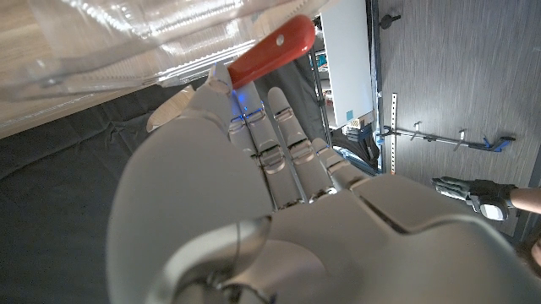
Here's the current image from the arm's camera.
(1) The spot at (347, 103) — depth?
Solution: 171.7 cm.
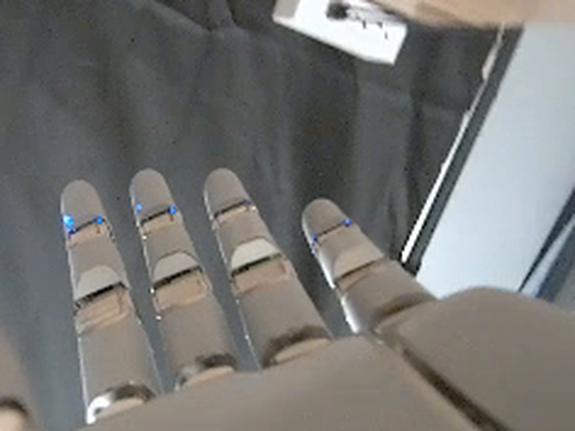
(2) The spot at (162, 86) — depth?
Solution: 66.7 cm.
